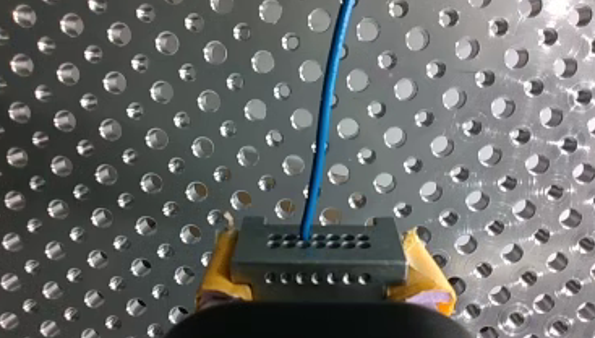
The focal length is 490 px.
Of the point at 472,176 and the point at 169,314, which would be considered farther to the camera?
the point at 169,314

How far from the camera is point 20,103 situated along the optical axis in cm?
21.4

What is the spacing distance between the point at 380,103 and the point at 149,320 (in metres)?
0.145

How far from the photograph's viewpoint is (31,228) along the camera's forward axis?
22.6cm

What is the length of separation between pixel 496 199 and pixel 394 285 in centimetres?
12.0

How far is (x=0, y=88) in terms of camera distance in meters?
0.214

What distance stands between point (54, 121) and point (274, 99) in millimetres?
96

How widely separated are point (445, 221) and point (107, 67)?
15.9cm

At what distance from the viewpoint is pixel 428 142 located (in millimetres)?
204

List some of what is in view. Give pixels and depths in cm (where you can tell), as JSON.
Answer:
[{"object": "blue cable", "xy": [328, 117]}, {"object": "grey connector", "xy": [318, 246], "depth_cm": 11.2}]

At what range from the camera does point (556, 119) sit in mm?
201

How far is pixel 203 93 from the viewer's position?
20.6 cm

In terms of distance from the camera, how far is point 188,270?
22.7cm

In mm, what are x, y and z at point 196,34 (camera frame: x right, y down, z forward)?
(-41, -55, 203)

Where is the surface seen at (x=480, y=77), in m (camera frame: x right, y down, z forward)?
(0.076, -0.038, 0.203)

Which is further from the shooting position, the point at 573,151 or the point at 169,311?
the point at 169,311

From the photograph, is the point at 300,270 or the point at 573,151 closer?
the point at 300,270

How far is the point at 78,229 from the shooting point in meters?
0.225
